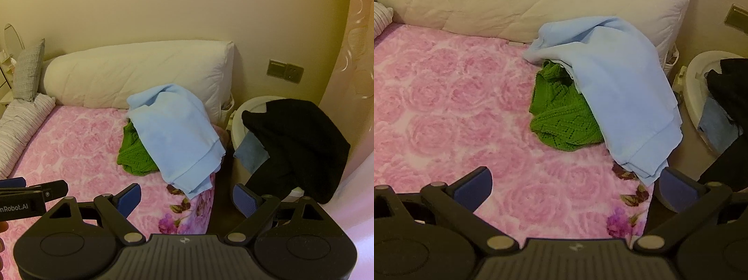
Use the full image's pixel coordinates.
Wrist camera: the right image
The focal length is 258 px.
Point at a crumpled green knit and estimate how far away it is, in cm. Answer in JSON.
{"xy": [562, 114], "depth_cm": 50.3}
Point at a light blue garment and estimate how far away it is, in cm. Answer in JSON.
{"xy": [616, 94], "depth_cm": 50.1}
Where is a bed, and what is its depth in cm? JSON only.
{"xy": [409, 100], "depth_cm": 55.1}
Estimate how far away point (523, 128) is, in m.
0.540
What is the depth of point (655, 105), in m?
0.529
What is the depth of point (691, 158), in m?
0.673
